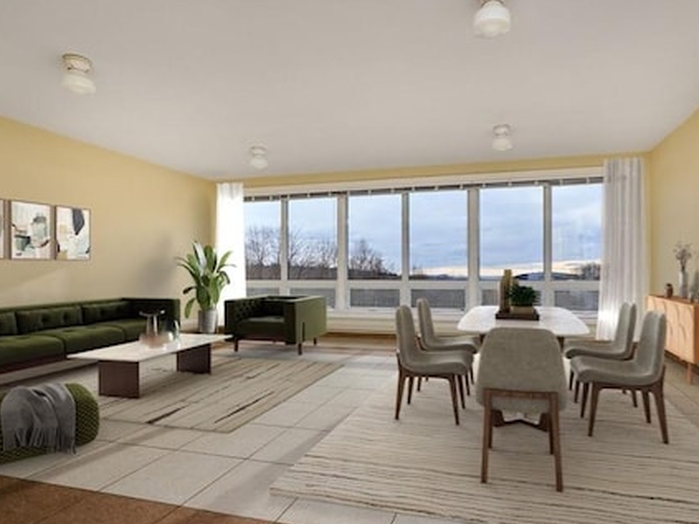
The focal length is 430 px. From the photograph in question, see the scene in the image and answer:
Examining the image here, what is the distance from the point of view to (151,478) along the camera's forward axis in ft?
8.21

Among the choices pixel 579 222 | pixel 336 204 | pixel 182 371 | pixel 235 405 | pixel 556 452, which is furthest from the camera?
pixel 336 204

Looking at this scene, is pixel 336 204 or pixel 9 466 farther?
pixel 336 204

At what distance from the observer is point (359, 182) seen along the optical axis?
7.20m

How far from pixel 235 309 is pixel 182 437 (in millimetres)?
3012

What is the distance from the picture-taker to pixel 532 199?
6.32m

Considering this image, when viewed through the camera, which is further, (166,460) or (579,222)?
(579,222)

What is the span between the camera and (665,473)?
2.14 m

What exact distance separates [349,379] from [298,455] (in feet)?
5.94

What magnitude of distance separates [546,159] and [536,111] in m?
2.01

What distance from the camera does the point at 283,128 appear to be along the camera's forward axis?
5.12 meters

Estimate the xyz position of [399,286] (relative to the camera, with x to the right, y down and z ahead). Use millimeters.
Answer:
(869, 403, 7156)

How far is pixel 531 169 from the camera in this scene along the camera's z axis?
6.11 m

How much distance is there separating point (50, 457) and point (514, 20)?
3.99 metres

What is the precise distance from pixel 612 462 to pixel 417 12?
9.65 ft

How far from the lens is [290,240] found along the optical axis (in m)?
7.93

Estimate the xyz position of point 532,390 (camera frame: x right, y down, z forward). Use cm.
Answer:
(96, 66, 215)

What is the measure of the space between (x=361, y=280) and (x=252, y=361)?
2.57 metres

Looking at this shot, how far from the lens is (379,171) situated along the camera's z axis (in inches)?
277

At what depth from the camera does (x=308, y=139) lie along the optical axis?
552cm

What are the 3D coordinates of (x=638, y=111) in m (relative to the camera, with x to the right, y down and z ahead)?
(3.05, -1.58, 4.17)

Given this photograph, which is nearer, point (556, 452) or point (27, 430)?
point (556, 452)

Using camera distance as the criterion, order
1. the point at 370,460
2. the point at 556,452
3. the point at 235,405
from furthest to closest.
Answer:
1. the point at 235,405
2. the point at 370,460
3. the point at 556,452
